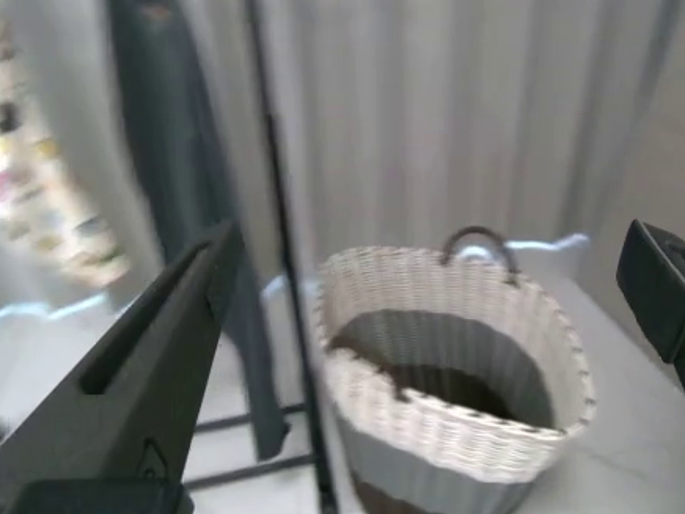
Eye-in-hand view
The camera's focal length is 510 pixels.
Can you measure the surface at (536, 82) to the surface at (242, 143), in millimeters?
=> 887 mm
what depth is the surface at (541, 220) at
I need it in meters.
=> 1.78 m
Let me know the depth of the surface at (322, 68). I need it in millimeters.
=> 1329 mm
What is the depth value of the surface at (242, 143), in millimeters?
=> 1403 mm
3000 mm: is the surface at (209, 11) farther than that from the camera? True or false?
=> false
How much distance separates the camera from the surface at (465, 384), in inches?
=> 42 in
